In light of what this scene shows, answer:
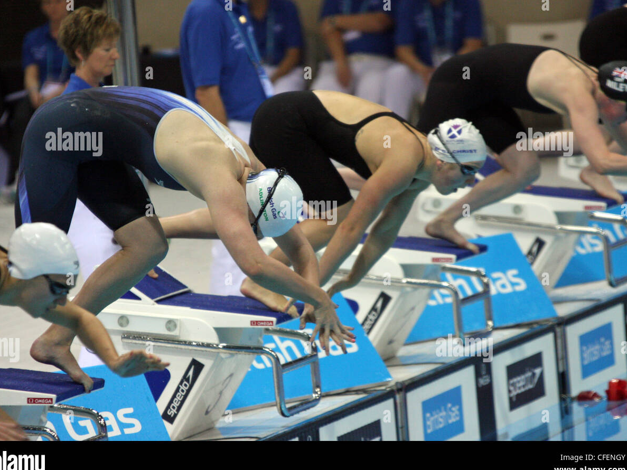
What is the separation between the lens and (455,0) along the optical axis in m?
14.3

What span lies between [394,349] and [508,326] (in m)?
0.78

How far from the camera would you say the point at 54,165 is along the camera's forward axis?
5.26m

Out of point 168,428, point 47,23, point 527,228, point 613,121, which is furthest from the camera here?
point 47,23

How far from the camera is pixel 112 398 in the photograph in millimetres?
6025

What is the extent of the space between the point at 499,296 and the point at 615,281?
657mm

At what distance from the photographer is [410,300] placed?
27.2 ft

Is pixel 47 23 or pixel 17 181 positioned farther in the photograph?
pixel 47 23

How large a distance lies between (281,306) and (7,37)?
1100 centimetres

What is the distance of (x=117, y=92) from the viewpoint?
5.40 meters

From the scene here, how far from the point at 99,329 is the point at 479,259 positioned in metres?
4.54

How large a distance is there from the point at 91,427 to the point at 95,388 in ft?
3.07

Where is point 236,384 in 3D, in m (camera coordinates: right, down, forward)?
(-0.29, 0.56, 6.89)

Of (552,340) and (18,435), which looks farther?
(552,340)

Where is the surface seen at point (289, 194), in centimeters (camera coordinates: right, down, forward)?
(-6, -11, 502)

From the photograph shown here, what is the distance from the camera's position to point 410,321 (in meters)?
8.56

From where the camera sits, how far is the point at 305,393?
24.1 ft

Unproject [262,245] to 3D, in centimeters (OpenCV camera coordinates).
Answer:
(-23, 5, 814)

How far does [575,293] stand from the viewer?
10.5 m

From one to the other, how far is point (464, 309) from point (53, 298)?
4880 millimetres

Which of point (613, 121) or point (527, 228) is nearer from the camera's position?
point (613, 121)

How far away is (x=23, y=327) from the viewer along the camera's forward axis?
8356 millimetres

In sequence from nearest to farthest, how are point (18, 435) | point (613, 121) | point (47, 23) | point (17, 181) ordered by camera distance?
point (18, 435)
point (17, 181)
point (613, 121)
point (47, 23)
